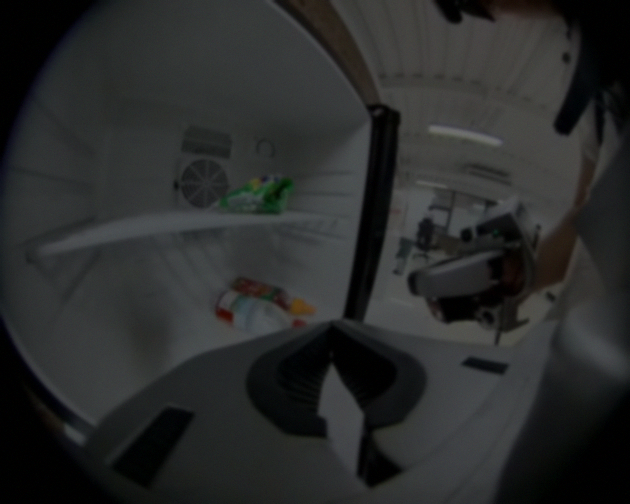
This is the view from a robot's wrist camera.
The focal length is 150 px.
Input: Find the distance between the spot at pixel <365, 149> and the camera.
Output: 22.8 cm
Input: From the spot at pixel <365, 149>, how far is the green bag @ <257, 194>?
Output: 20.2 cm
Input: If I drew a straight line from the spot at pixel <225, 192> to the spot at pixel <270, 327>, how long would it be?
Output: 24.9 cm
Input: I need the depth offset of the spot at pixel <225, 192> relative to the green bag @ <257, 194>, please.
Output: 8.7 cm
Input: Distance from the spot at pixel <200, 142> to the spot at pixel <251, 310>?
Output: 29.3 cm
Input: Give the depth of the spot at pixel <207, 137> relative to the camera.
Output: 17.9 cm
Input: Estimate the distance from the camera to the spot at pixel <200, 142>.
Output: 17.2 cm
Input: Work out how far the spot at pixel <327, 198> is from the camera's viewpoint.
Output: 28.4 cm
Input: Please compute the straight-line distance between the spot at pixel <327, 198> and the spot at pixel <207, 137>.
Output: 24.5 cm
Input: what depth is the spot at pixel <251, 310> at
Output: 21.5 cm
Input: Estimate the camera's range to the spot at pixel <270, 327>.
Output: 20.9 cm
